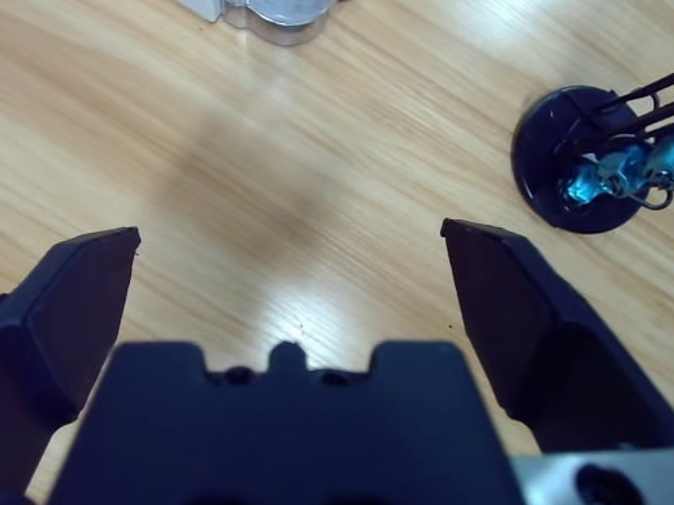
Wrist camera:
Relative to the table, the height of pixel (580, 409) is 213 mm.
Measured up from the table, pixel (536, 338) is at 207 mm.
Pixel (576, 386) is 212 mm above the table.
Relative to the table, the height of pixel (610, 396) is 220 mm.
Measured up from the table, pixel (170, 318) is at 0 mm.
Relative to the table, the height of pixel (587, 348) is 214 mm.
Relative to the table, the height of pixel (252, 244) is 0 mm.
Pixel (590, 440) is 216 mm above the table.
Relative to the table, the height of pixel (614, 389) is 221 mm.
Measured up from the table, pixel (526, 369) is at 204 mm.
